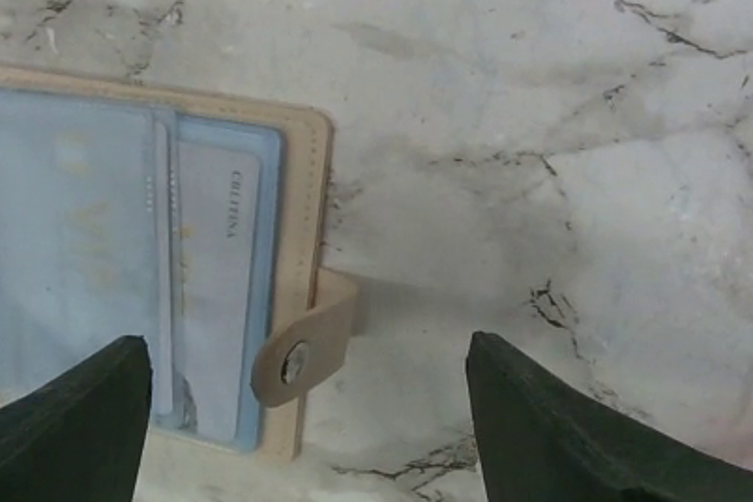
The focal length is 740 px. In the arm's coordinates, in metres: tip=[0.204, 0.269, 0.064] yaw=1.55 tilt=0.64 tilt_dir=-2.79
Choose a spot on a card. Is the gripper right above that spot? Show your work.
Card: pixel (223, 281)
Going straight down, the gripper lands at: (330, 322)
Gap right in the picture ≈ -0.037 m
Gap up in the picture ≈ -0.001 m
Picture right, in the arm's axes = (cos(yaw), sin(yaw)) = (cos(1.55), sin(1.55)) = (0.021, 1.000)
Picture up, in the arm's axes = (-sin(yaw), cos(yaw)) = (-1.000, 0.021)
Move = gap right · picture right + gap up · picture up = -0.037 · (0.021, 1.000) + (-0.001) · (-1.000, 0.021) = (0.000, -0.037) m
Target = tip + move = (0.204, 0.269) + (0.000, -0.037) = (0.204, 0.232) m
Length of the move = √(0.000² + (-0.037)²) = 0.037 m
Lined up (within 0.02 m)? 0.037 ≥ 0.02, so no
